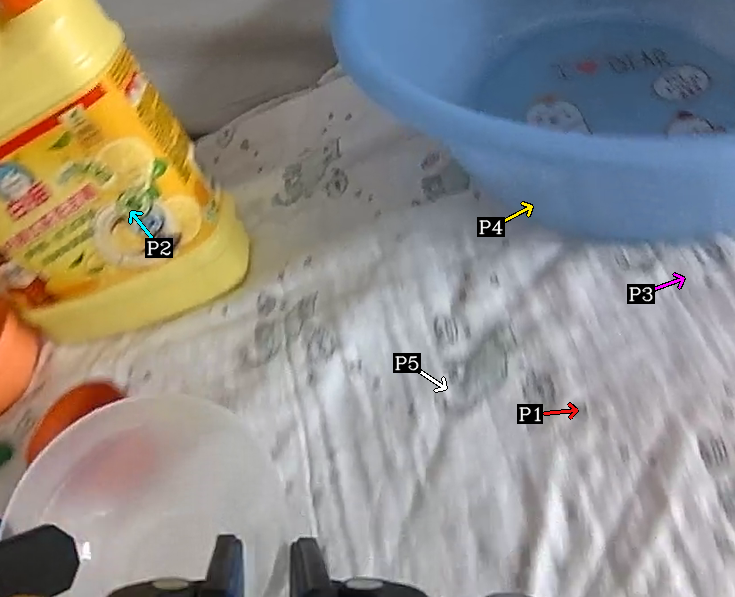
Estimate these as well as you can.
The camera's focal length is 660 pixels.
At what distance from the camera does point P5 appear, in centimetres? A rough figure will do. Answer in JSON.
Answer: {"result_cm": 29}
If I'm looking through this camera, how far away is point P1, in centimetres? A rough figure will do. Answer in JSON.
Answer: {"result_cm": 26}
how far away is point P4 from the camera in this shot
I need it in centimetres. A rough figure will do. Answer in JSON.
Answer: {"result_cm": 30}
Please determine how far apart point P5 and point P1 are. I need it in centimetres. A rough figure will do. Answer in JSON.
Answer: {"result_cm": 6}
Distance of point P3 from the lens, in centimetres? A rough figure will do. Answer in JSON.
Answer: {"result_cm": 28}
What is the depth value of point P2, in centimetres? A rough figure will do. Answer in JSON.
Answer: {"result_cm": 32}
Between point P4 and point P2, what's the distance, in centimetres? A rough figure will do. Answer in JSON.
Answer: {"result_cm": 20}
